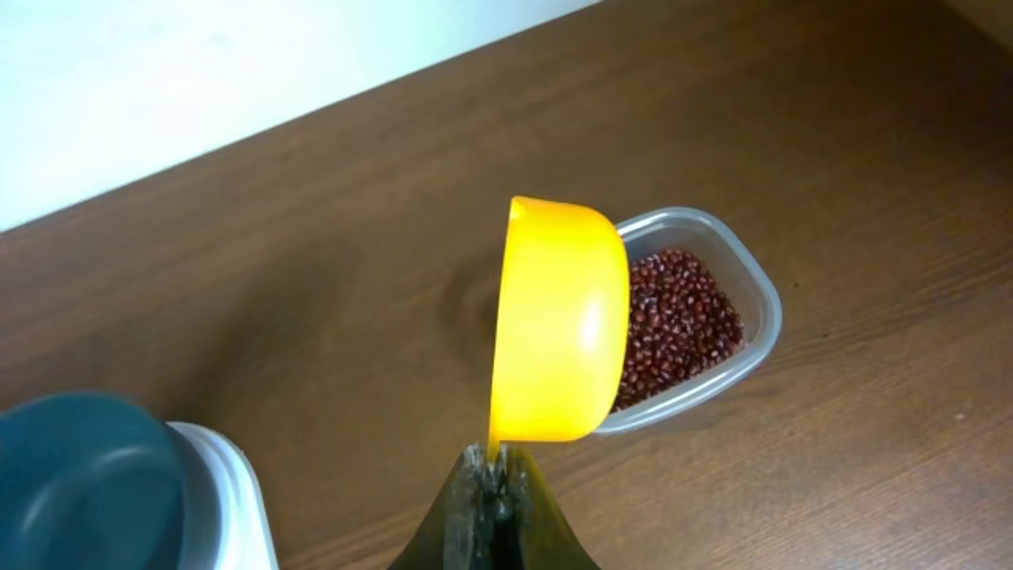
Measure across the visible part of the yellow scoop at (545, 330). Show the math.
Physical size ≈ 2.5 cm
Edge pixels: (498, 326), (626, 337)
Size in pixels = √((626 - 498)² + (337 - 326)²) = 128 px
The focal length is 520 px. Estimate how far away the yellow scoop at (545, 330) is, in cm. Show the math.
Distance = focal length × physical size / size in pixels = 520 × 2.5 / 128 = 10.2 cm
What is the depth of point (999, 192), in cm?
41.1
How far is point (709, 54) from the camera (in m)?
0.50
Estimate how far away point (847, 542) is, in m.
0.32
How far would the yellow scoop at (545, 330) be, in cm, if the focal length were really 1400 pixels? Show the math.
Distance = focal length × physical size / size in pixels = 1400 × 2.5 / 128 = 27.3 cm
